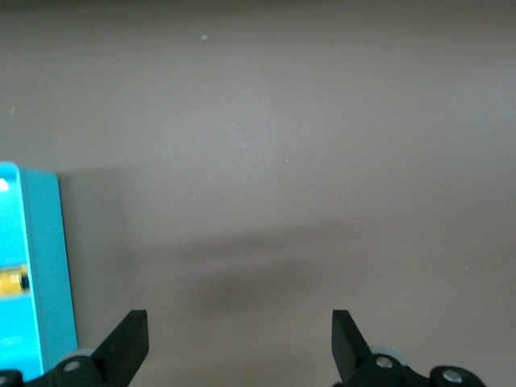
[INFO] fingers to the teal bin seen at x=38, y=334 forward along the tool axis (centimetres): 23.8
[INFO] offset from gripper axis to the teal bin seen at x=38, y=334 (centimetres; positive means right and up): [-28.7, -14.4]
